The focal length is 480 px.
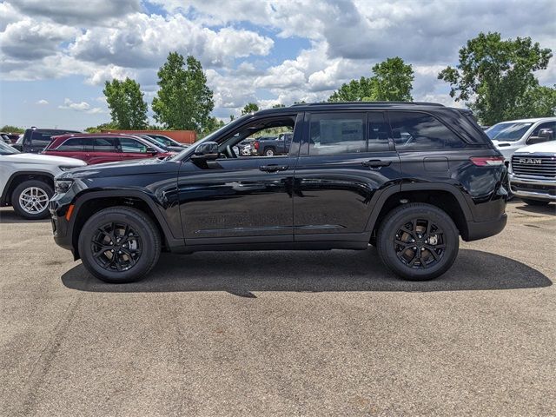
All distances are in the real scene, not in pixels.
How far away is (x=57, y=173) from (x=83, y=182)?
4578 mm

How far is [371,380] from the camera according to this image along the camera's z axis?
116 inches

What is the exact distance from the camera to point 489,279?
502cm

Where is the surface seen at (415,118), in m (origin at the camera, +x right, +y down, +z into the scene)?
(1.43, -0.93, 4.95)

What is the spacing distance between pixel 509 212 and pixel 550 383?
7.50m

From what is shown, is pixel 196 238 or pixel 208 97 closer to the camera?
pixel 196 238

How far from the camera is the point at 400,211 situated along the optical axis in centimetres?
483

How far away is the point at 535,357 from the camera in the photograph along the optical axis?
3.23 metres

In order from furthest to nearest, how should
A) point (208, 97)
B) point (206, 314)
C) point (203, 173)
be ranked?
point (208, 97) > point (203, 173) > point (206, 314)

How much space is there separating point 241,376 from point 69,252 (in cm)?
419

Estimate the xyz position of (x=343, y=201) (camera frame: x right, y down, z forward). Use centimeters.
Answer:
(66, -7, 477)

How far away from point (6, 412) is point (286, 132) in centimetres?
342

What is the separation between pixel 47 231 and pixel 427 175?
6198 millimetres

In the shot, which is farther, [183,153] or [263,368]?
[183,153]

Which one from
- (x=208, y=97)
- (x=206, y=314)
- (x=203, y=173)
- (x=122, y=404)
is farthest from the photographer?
(x=208, y=97)

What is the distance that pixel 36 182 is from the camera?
351 inches

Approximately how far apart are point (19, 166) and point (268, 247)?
623cm

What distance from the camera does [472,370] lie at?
3.06 metres

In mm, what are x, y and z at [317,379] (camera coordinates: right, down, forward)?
(247, 1068, 2986)

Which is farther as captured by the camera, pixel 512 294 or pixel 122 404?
pixel 512 294

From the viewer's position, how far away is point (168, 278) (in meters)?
5.16

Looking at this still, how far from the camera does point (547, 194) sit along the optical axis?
363 inches

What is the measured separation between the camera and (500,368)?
3.08 meters
